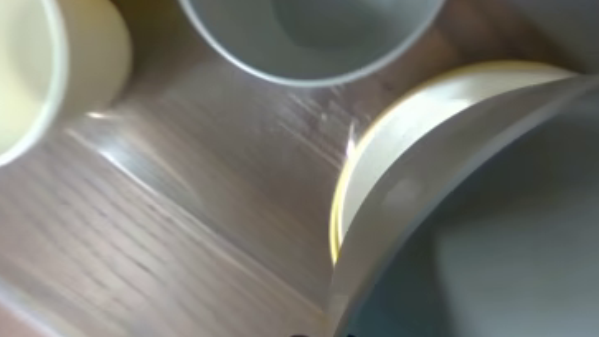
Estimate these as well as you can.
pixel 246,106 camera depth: 24 centimeters
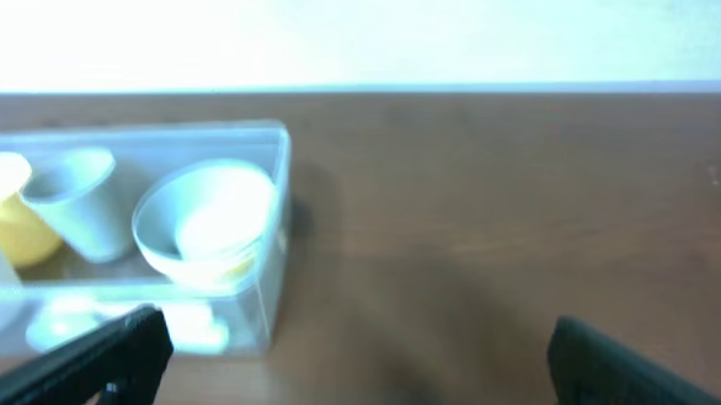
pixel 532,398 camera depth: 28 centimeters
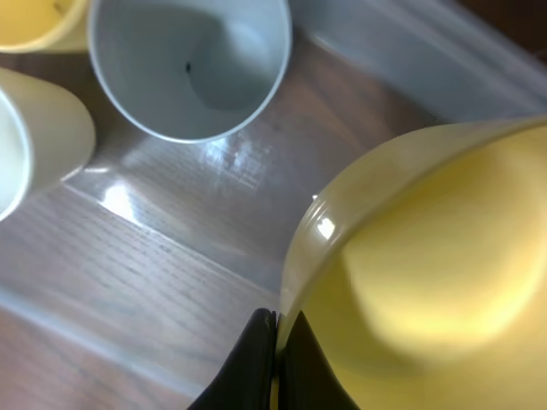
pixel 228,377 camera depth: 6 centimeters
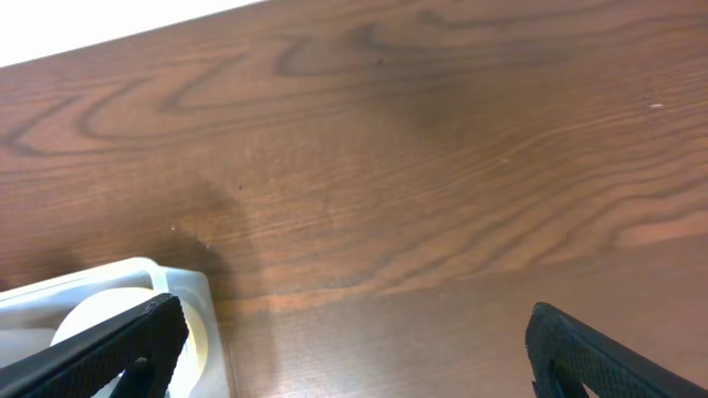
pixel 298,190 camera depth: 37 centimeters
